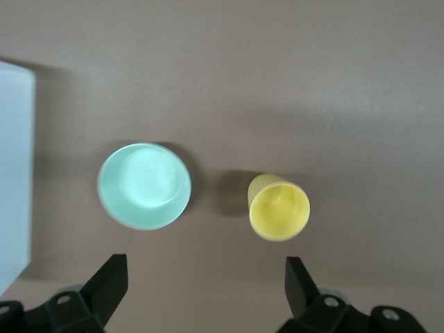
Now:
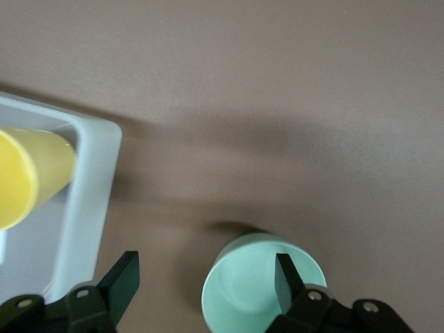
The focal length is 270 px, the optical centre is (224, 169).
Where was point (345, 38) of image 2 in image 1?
out of view
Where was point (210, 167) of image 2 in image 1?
[103, 98]
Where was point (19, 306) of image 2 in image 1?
on the gripper
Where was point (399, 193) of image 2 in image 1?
[250, 109]
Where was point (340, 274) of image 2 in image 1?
[216, 175]
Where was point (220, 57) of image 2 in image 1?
[97, 13]
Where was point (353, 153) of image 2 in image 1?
[209, 80]
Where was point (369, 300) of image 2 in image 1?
on the gripper
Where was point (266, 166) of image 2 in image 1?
[145, 95]
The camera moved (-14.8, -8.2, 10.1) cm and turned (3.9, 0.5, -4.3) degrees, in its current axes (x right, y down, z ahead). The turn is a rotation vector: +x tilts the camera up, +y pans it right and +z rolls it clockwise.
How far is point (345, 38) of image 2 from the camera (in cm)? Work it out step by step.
In image 1: out of view, so can't triangulate
Depth ≈ 25.5 cm
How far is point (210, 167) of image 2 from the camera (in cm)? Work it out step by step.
In image 1: (103, 98)
Lens distortion: small
Without the rotation = (103, 98) rotated by (-3.9, -0.5, 4.3) degrees = (107, 108)
Shift in x = 107 - 210 = -103 px
Pixels from centre = 107 - 224 = -117 px
Depth = (focal length · move right - pixels from centre · move ahead) / shift = (270 · (-14.8) - (-117) · 10.1) / (-103) = (-3996 - (-1181.7)) / (-103) = -2814.3 / (-103) = 27.3 cm
